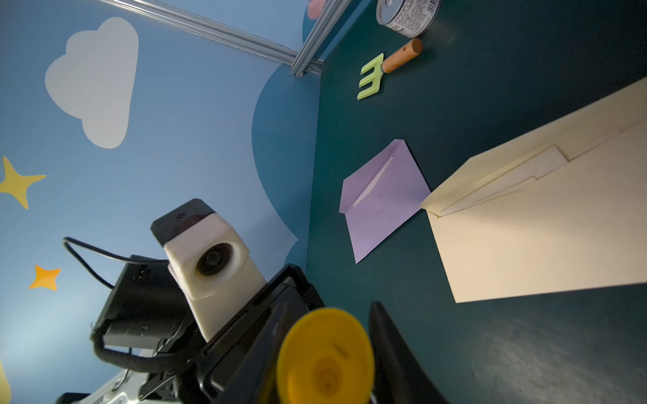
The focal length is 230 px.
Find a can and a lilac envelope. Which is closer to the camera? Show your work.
Can: pixel (407, 15), depth ≈ 33.1 cm
Lilac envelope: pixel (385, 190), depth ≈ 40.0 cm
Compare the depths: 33.1 < 40.0
Closer to the camera: can
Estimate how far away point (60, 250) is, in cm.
51.2
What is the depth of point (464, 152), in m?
0.28
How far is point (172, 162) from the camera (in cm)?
60.2
